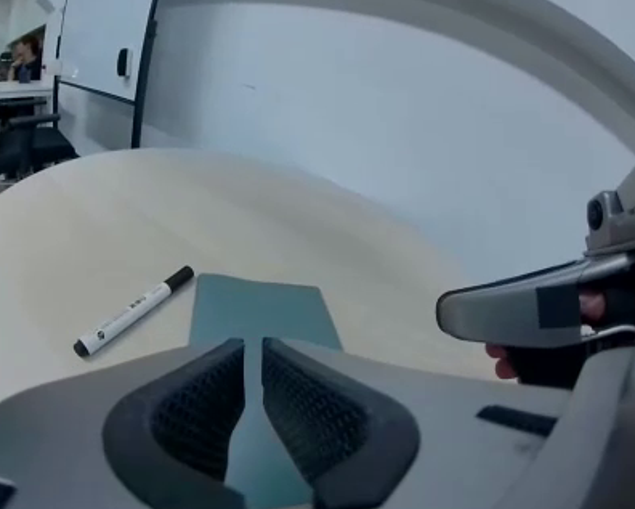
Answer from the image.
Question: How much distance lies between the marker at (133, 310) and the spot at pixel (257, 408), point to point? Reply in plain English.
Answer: Around 141 mm, point to point.

